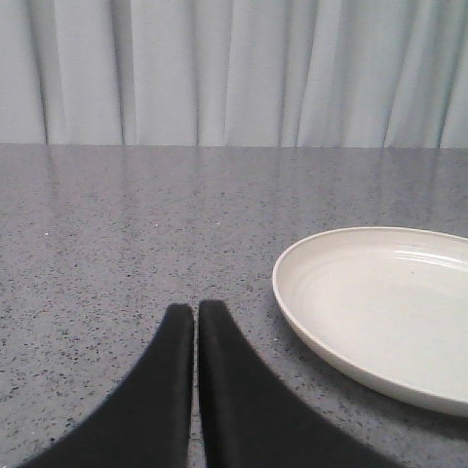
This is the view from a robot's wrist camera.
1. Please report the distance between the fingertips and the white plate located at x=409, y=312. A rough figure will do.
Approximately 25 cm
